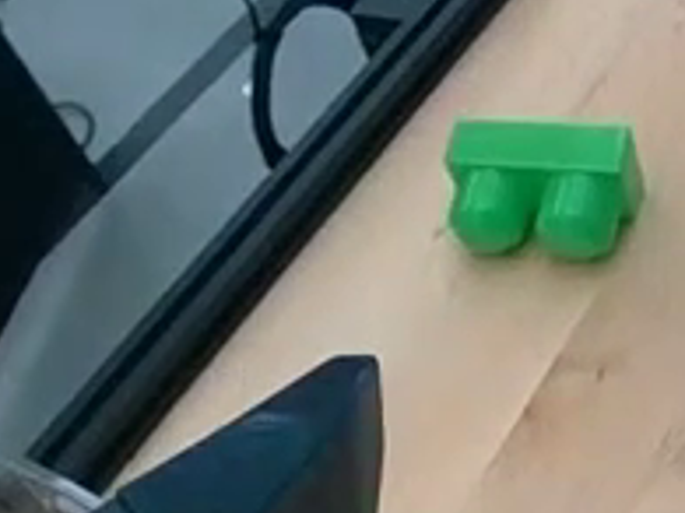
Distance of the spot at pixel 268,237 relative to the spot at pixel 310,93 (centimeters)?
approx. 134.1 cm
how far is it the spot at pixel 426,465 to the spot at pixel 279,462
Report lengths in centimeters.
approx. 27.9 cm
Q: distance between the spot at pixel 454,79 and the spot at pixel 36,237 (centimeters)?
approx. 139.4 cm
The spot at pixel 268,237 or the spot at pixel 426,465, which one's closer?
the spot at pixel 426,465
